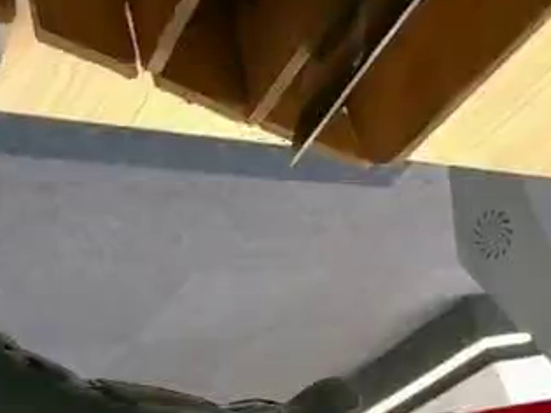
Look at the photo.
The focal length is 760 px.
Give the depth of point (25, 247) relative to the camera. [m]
2.07 meters
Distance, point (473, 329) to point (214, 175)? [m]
1.59 meters
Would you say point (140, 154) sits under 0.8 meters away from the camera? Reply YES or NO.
NO
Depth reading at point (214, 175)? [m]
1.97 meters
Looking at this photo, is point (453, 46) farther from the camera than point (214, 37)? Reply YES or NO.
NO
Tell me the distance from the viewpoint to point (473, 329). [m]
3.08 meters
